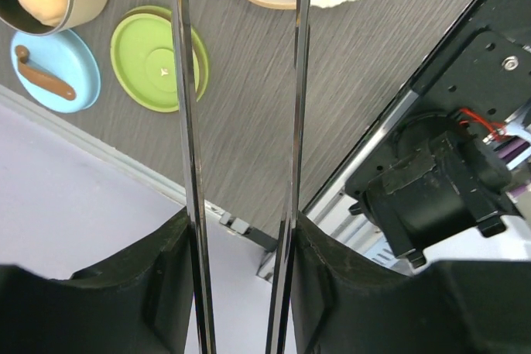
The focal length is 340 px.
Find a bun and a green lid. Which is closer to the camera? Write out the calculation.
Bun: pixel (42, 1), depth ≈ 30.1 cm
Green lid: pixel (159, 56), depth ≈ 35.1 cm
Comparison: 30.1 < 35.1
Closer: bun
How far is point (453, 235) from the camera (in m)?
0.197
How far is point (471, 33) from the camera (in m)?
0.270
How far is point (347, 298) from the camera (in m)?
0.054
